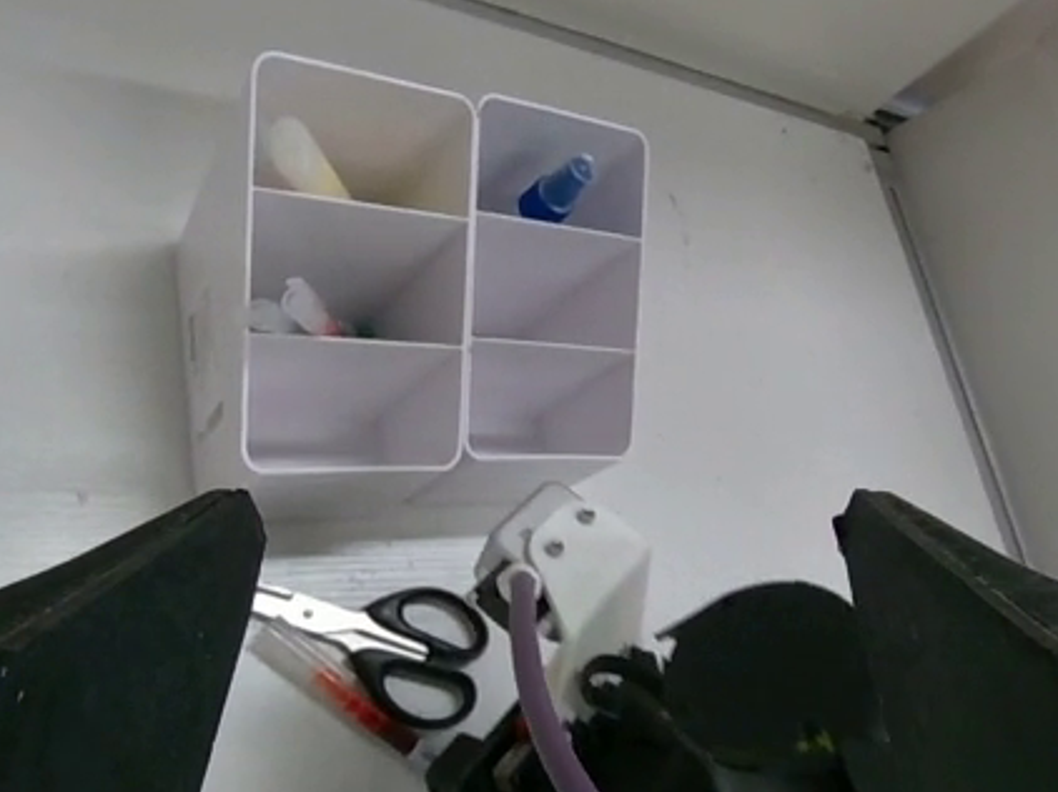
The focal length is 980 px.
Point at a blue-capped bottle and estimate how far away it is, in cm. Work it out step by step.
Location: (550, 196)
Endpoints: (531, 218), (592, 158)
Span in the image = √((592 − 531)² + (218 − 158)²) = 86 px
Physical span ≈ 4.1 cm
Distance = focal length × physical span ÷ span in the image = 980 × 4.1 ÷ 86 = 46.7 cm
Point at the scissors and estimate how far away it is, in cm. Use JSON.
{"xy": [389, 652], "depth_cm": 43.9}
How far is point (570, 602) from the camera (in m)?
0.31
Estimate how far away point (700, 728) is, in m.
0.25
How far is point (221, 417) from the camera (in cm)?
38.5
